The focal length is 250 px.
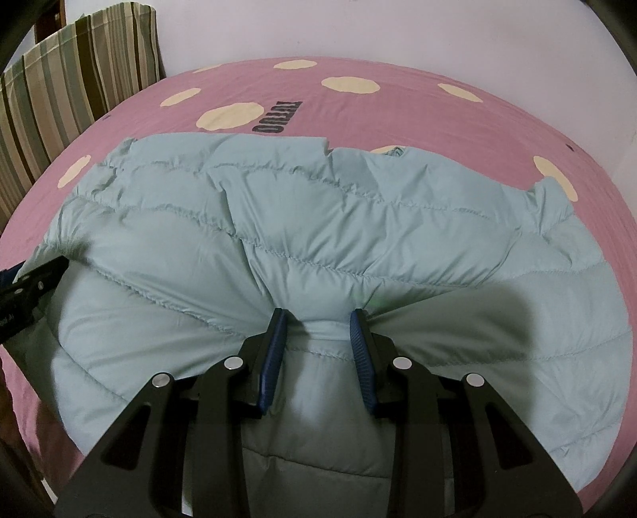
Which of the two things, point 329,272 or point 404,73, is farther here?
point 404,73

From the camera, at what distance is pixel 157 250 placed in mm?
119

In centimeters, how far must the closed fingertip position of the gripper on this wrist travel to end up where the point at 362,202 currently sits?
7.3

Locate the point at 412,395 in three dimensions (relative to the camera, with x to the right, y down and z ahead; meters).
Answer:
(0.027, 0.040, 0.063)

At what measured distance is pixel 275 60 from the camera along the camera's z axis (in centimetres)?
49.6

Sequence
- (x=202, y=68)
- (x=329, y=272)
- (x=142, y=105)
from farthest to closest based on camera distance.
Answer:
(x=202, y=68) → (x=142, y=105) → (x=329, y=272)

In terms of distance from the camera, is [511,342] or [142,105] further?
[142,105]

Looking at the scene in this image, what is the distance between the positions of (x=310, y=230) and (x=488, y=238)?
0.356 ft

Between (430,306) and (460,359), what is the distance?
0.031m

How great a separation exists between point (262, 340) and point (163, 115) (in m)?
0.459

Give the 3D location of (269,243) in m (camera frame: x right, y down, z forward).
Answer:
(-0.026, -0.009, 0.127)

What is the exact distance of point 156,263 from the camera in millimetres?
115

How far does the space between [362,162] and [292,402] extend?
14.1cm

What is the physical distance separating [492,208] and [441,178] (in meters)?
0.043

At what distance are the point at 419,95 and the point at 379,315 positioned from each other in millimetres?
402

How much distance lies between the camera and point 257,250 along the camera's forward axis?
0.416ft

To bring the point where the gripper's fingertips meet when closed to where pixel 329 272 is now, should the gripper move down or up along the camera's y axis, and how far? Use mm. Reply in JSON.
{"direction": "up", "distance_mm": 30}

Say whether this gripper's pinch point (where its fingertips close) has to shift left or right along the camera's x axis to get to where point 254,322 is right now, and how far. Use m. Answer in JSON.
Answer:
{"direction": "left", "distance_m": 0.033}

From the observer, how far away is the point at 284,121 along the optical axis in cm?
26.7

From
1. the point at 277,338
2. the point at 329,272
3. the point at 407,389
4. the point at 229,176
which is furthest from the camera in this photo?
the point at 229,176

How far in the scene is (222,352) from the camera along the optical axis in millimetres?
105

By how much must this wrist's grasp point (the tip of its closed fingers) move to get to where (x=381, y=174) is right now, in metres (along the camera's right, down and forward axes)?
(0.037, -0.091, 0.018)

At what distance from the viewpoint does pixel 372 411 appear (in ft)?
0.223

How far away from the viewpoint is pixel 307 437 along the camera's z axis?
0.081 meters

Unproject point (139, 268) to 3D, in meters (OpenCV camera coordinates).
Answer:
(-0.104, 0.005, 0.115)

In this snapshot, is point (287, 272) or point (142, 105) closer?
point (287, 272)

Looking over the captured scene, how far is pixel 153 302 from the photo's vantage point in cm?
11.5
